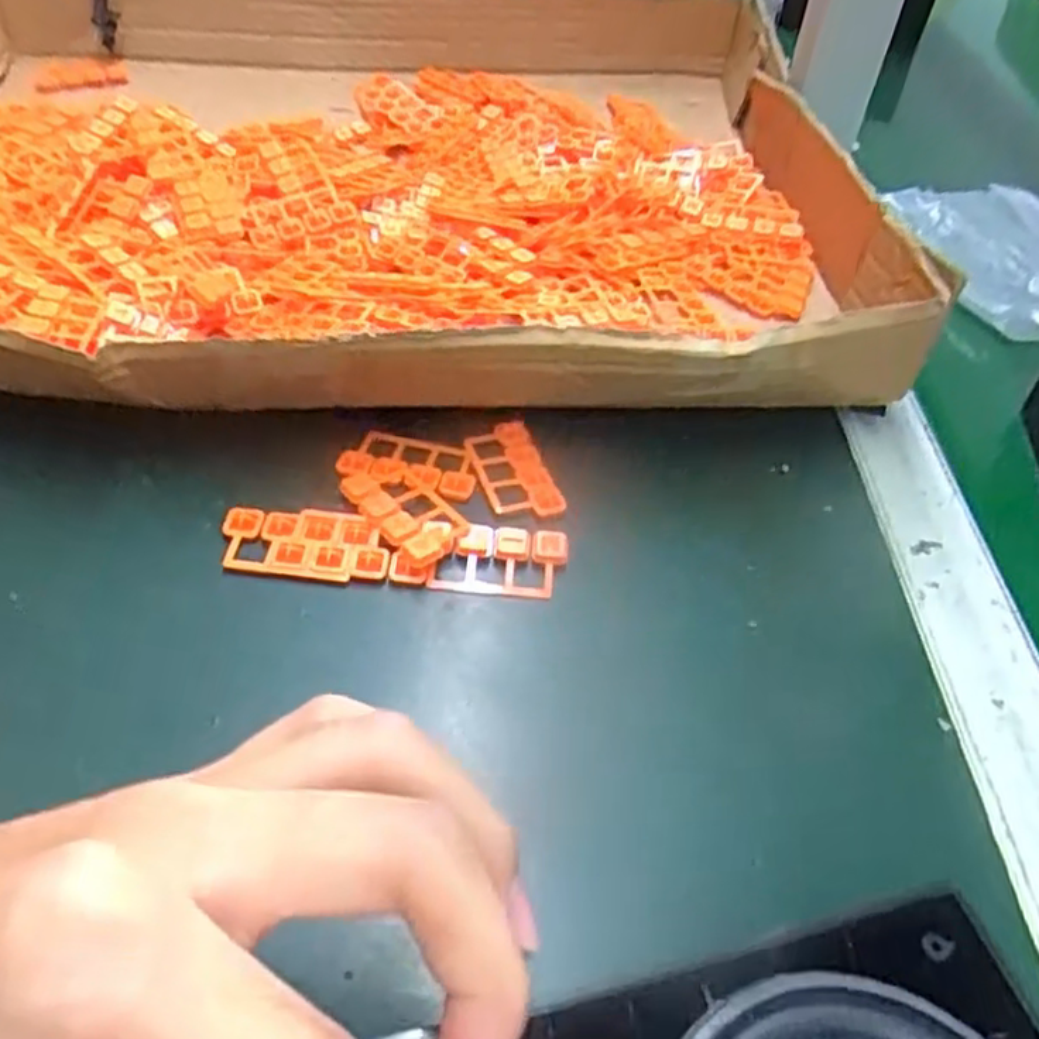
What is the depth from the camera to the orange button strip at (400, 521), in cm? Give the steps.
Opposite edges: (341, 472), (432, 565)
Real size across the line of sight ≈ 4.9 cm
Size in the image = √((432 − 341)² + (565 − 472)²) = 130 px
Focal length ≈ 880 px
Distance from the camera = focal length × real size / size in the image = 880 × 4.9 / 130 = 33.2 cm
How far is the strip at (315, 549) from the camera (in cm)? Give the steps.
Opposite edges: (222, 534), (390, 552)
Real size across the line of sight ≈ 6.1 cm
Size in the image = √((390 − 222)² + (552 − 534)²) = 169 px
Distance from the camera = focal length × real size / size in the image = 880 × 6.1 / 169 = 31.8 cm
